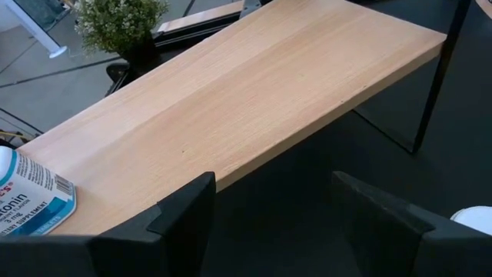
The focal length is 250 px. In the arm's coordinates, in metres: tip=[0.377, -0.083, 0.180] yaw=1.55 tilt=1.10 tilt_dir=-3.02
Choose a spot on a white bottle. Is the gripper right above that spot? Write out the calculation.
White bottle: pixel (38, 202)
Spot straight below the gripper: (284, 217)
Offset right in the picture ~ -0.167 m
Offset up in the picture ~ 0.023 m
Picture right, in the arm's axes = (cos(yaw), sin(yaw)) = (cos(1.55), sin(1.55)) = (0.021, 1.000)
Picture up, in the arm's axes = (-sin(yaw), cos(yaw)) = (-1.000, 0.021)
Move = offset right * picture right + offset up * picture up = -0.167 * (0.021, 1.000) + 0.023 * (-1.000, 0.021) = (-0.027, -0.167) m
Goal = tip + move = (0.377, -0.083) + (-0.027, -0.167) = (0.350, -0.250) m
Length of the move = sqrt((-0.027)**2 + (-0.167)**2) = 0.169 m
Lined up (within 0.02 m)? 0.169 >= 0.02, so no
